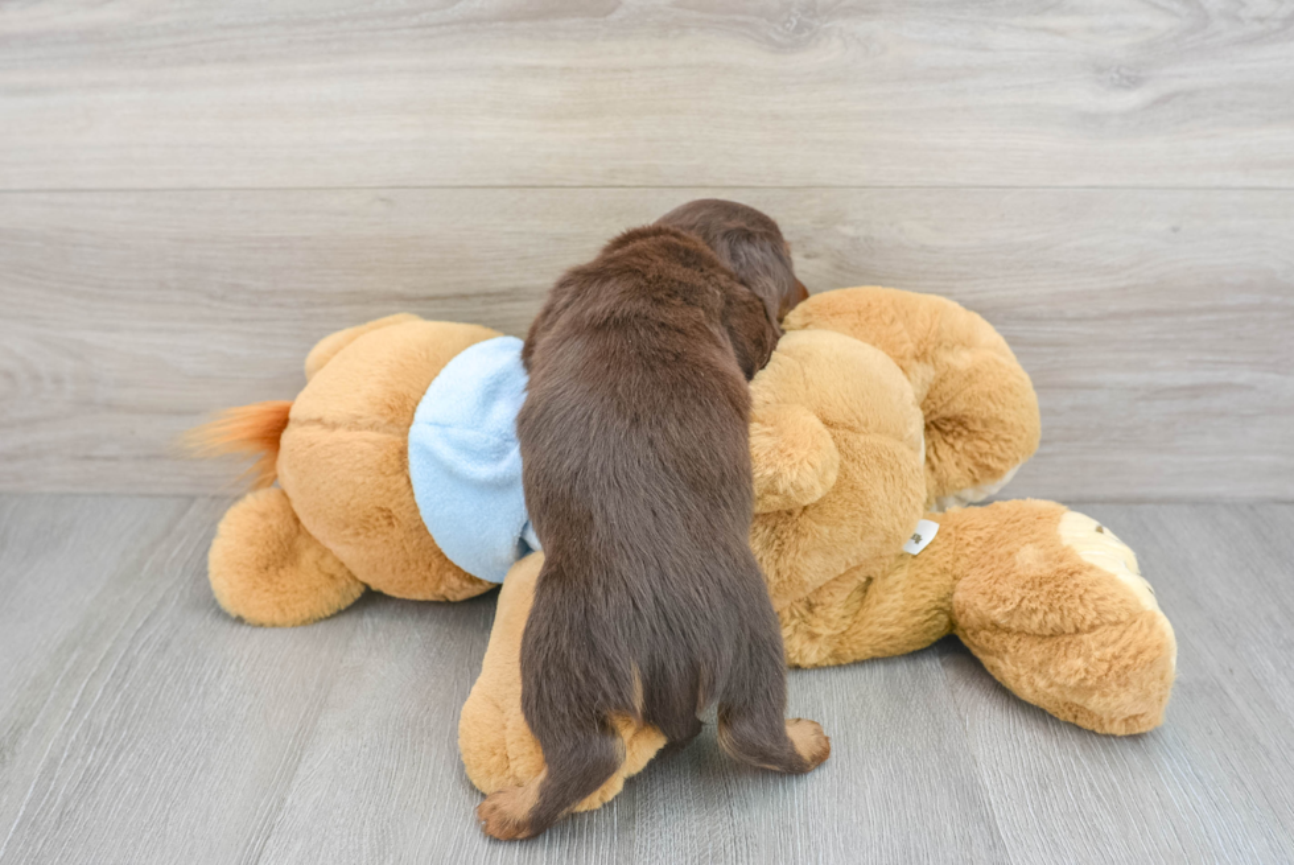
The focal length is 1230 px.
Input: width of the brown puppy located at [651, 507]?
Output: About 3.7 inches
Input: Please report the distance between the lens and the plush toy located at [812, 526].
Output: About 23.6 inches
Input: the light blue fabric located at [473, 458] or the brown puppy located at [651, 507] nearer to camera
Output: The brown puppy
